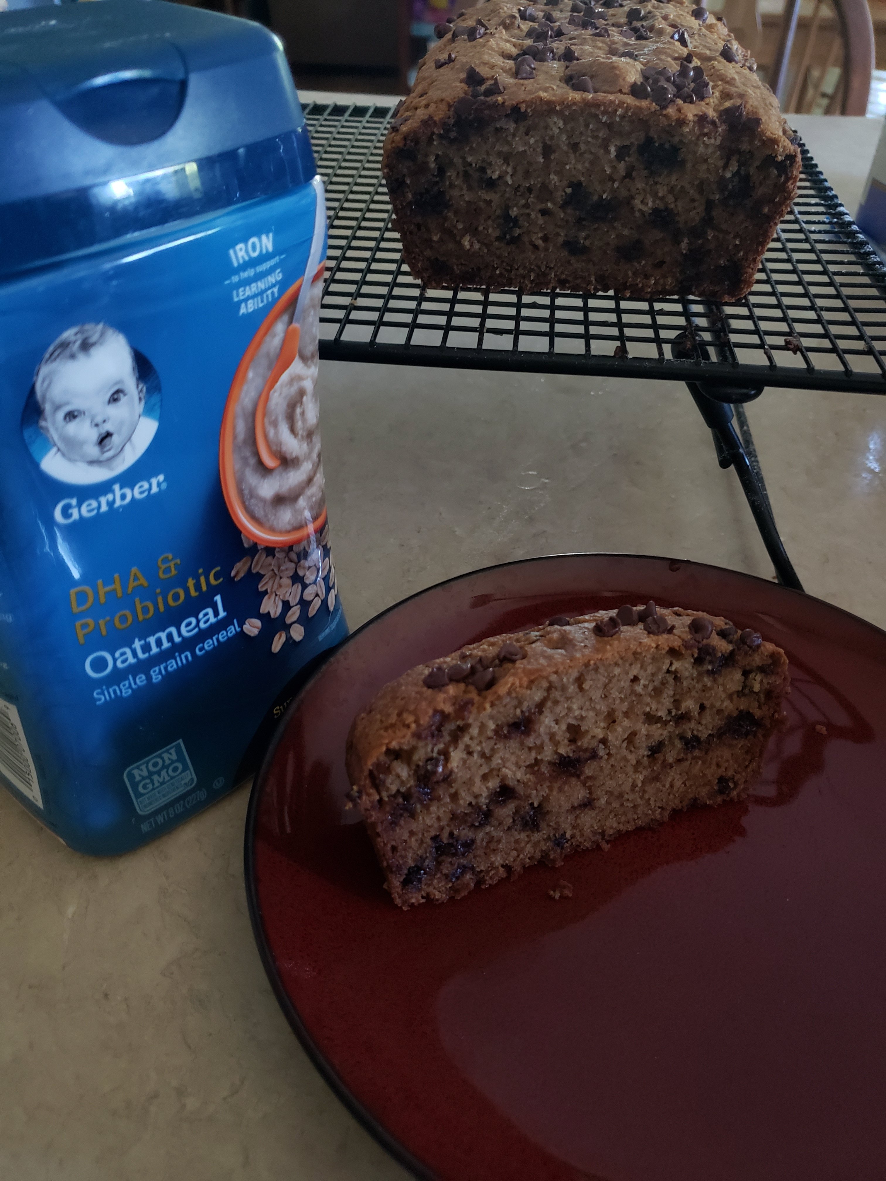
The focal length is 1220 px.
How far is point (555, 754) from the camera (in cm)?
29.1
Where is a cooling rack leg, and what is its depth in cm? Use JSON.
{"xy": [746, 478], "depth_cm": 39.2}
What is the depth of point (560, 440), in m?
0.458
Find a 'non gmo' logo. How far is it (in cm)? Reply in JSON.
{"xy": [160, 777], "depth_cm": 29.8}
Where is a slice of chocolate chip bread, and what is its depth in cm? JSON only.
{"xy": [557, 742], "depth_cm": 29.0}
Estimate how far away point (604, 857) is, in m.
0.294
